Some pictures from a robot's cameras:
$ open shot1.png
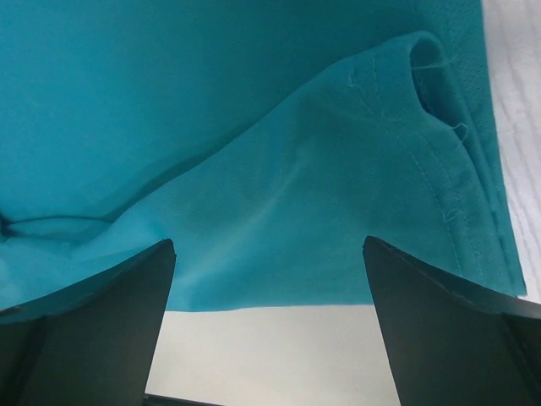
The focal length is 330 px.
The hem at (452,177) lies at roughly 145 mm from the camera.
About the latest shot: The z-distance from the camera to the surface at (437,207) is 155 mm.
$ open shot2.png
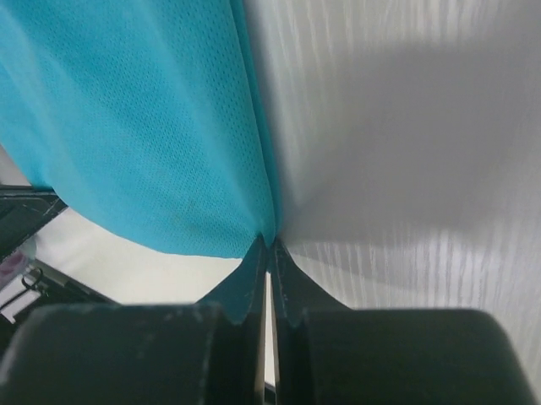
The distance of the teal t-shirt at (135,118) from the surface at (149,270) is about 155 mm.
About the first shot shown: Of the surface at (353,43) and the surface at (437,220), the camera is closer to the surface at (353,43).
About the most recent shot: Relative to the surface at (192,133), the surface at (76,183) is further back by 67 mm.
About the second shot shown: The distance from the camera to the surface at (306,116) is 111 mm.
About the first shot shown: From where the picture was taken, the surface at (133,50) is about 159 mm away.
